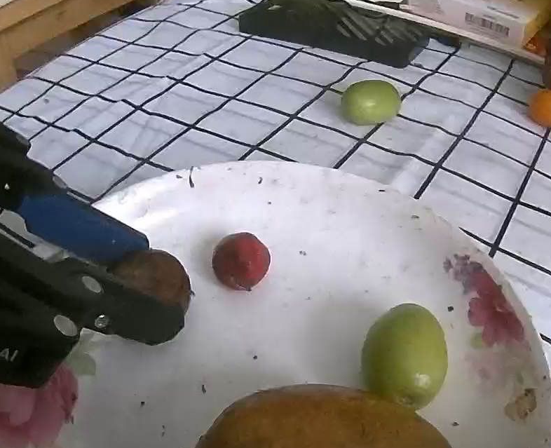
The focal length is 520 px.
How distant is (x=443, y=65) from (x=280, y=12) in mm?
142

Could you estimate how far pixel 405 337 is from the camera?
0.17 m

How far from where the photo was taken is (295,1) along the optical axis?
44.0 cm

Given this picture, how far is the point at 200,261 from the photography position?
22.2 centimetres

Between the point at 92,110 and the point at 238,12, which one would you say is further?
the point at 238,12

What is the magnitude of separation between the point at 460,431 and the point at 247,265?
10.1 centimetres

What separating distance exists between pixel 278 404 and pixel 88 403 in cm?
8.9

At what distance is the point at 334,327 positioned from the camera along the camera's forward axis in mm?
198

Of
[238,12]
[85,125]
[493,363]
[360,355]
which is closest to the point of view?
[493,363]

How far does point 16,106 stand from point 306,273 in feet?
0.90

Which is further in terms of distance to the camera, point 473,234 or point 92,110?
point 92,110

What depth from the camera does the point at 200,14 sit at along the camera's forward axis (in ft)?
1.48

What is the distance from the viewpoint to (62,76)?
1.256 feet

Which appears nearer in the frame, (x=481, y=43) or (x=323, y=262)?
(x=323, y=262)

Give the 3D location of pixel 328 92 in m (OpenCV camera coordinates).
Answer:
(0.033, -0.088, 0.341)

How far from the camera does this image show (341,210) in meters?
0.22

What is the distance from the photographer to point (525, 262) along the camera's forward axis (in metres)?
0.23

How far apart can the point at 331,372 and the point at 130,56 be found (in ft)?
1.05

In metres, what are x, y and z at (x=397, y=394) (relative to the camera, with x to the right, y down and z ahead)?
(0.039, 0.054, 0.158)

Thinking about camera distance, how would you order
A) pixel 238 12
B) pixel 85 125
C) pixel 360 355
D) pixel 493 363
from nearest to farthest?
1. pixel 493 363
2. pixel 360 355
3. pixel 85 125
4. pixel 238 12

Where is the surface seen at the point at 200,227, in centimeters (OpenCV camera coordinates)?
(-3.3, 0.1, 22.7)

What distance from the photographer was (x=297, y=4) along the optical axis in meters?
0.43
